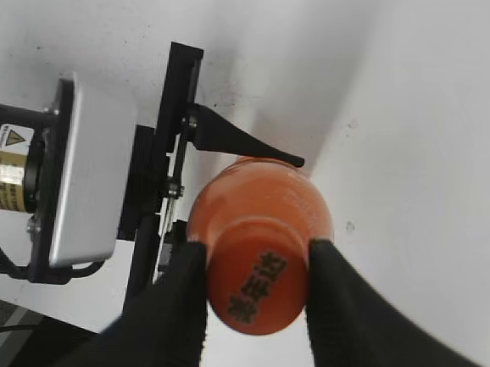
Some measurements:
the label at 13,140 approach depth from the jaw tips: 9.2 cm.
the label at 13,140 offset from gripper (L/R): 11.4 cm to the left.
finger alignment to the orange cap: 0.0 cm to the left / 0.8 cm up.
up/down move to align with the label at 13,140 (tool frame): 1.2 cm up.
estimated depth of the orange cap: 10.8 cm.
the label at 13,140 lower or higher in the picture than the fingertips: Higher.
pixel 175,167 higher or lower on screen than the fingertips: Higher.
